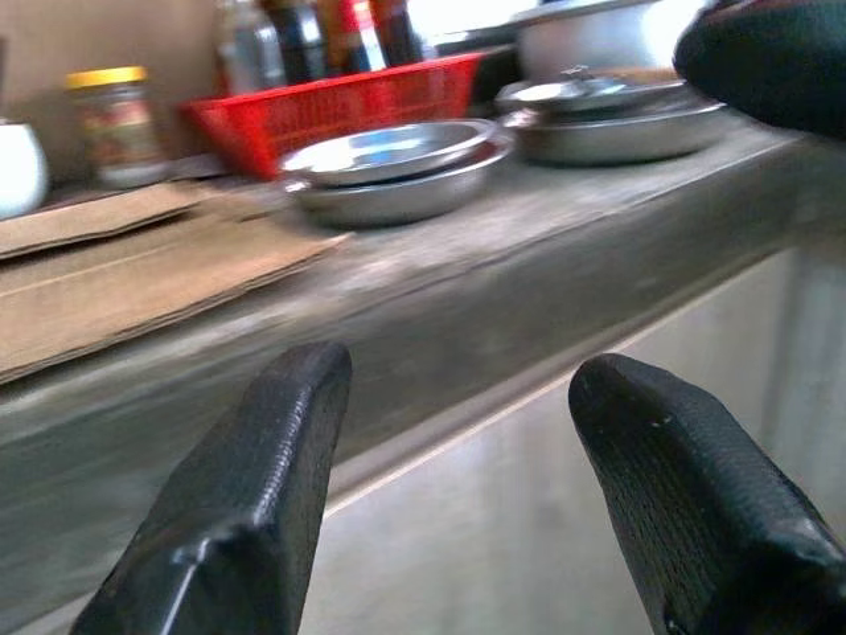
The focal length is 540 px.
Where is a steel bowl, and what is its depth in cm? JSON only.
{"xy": [415, 199], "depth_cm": 31.4}
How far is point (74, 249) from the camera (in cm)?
36.5
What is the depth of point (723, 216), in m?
0.354
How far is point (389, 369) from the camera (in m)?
0.249
